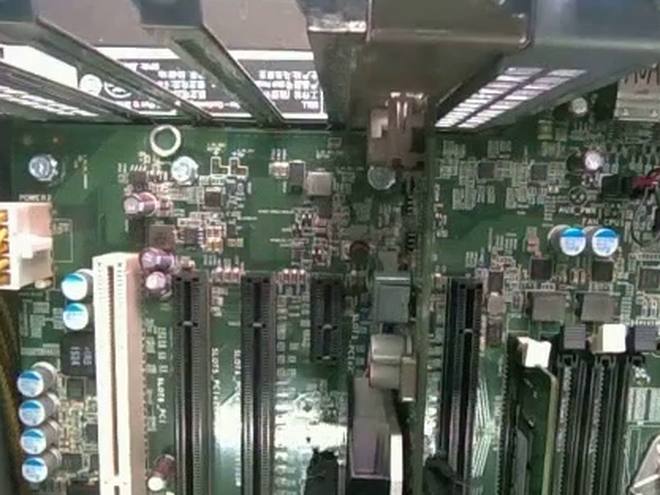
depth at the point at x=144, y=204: 186 mm
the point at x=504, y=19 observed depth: 77 mm
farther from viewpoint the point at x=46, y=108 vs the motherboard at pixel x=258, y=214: The motherboard at pixel x=258, y=214
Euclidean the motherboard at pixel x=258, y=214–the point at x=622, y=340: 110 mm
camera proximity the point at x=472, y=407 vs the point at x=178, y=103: The point at x=178, y=103
